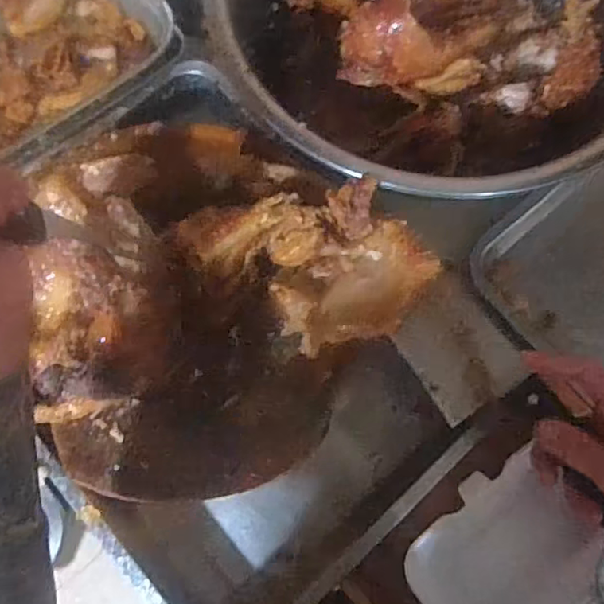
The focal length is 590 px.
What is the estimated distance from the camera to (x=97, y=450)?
1.455 ft

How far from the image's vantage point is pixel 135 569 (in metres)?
0.455

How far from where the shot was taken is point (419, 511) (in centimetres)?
46.1

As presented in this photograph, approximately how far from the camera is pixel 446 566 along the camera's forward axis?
0.453 m

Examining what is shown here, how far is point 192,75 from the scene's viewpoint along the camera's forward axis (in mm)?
562

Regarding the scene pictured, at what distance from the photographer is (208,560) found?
1.616 feet

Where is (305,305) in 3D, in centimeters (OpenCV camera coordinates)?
(0.3, 0.3, 43.4)

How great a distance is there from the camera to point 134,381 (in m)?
0.449

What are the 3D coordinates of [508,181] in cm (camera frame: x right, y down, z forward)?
(16.2, -9.4, 45.3)

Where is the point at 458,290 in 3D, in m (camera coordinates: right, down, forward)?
(0.144, -0.010, 0.533)

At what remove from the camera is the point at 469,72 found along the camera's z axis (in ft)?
1.669

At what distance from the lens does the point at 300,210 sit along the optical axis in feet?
1.421
